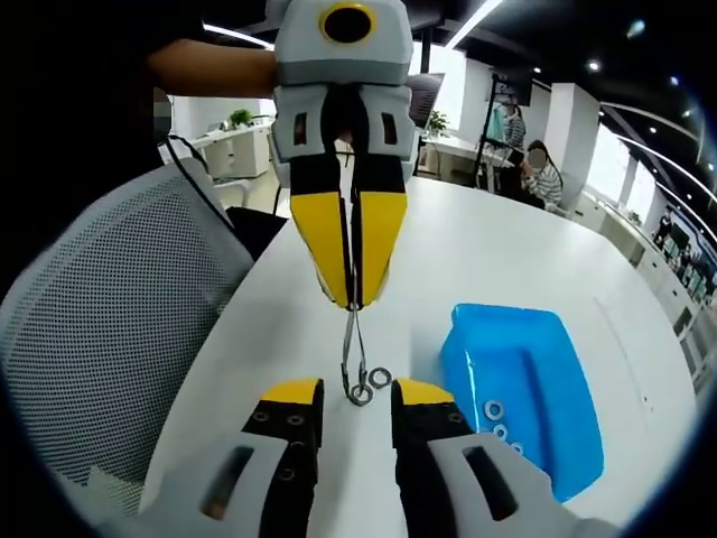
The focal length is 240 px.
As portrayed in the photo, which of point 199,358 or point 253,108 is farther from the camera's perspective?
point 253,108

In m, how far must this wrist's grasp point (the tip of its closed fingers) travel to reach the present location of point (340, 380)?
0.057

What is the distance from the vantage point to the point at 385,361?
19.0 cm

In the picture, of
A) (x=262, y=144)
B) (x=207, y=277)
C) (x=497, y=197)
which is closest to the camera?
(x=207, y=277)

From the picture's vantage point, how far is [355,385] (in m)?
0.172

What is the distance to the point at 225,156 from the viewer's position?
9.006 ft

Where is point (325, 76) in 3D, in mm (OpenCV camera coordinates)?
(-20, -111, 98)

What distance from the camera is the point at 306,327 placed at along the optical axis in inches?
8.30

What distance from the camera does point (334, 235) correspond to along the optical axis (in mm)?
91

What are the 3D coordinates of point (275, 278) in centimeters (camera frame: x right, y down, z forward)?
(-9.8, 0.5, 25.9)

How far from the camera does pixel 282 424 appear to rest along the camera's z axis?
0.068m

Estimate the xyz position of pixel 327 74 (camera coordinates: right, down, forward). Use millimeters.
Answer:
(-18, -112, 97)

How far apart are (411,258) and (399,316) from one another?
0.353 feet

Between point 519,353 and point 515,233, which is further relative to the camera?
point 515,233

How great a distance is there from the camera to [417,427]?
67 mm

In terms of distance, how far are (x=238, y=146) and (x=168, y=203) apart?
3.336 metres

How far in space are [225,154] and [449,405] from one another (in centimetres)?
377.6

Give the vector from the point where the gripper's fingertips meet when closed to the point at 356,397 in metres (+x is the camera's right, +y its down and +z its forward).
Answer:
(-0.007, 0.032, 0.037)

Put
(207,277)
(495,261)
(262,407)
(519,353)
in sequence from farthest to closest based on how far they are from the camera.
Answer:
(495,261)
(207,277)
(519,353)
(262,407)

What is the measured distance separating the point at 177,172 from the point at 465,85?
447.8 cm

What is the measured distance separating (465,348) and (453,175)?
9.324ft

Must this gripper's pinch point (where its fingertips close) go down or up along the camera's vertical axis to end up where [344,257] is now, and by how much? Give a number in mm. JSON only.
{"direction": "up", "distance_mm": 68}

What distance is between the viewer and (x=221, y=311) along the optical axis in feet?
0.779

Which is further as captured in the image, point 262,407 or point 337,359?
point 337,359

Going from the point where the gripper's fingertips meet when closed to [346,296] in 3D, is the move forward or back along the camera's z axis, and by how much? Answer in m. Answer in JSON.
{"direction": "back", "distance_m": 0.035}

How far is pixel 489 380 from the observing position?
17.3 centimetres

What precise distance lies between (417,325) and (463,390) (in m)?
0.094
